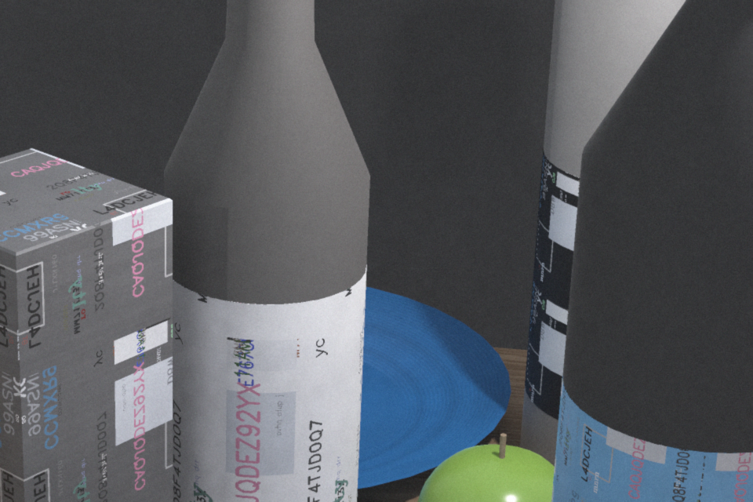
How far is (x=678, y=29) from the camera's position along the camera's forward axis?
56.7cm

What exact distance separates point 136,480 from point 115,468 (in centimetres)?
1.3

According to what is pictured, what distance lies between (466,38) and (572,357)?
70.1 centimetres

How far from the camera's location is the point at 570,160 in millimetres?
801

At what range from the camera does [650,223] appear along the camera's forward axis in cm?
56.0

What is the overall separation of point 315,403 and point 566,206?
0.167m

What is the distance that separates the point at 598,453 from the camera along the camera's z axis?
0.598 meters

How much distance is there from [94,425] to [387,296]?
37.5cm

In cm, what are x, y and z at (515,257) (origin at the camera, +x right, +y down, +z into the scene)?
(9.8, 0.5, 133.9)

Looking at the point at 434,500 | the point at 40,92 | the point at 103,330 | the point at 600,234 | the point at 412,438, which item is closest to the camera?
the point at 600,234

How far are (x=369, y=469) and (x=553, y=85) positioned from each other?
0.191 m

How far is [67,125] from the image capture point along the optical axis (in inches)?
52.76

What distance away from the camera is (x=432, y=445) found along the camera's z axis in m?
0.871

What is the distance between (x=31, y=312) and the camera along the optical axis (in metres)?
0.613

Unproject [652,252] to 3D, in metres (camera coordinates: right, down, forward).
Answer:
(0.082, 0.000, 0.562)

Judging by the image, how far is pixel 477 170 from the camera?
1.317 metres

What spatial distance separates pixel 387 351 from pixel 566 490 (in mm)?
362

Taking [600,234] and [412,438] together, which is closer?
[600,234]

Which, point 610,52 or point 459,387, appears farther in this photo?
point 459,387

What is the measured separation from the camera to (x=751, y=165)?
0.551 meters

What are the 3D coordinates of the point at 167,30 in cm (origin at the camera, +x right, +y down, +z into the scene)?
(-14.4, -15.2, 130.5)

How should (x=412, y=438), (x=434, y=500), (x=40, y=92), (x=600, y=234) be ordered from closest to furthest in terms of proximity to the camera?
(x=600, y=234)
(x=434, y=500)
(x=412, y=438)
(x=40, y=92)

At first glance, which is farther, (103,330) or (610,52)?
(610,52)
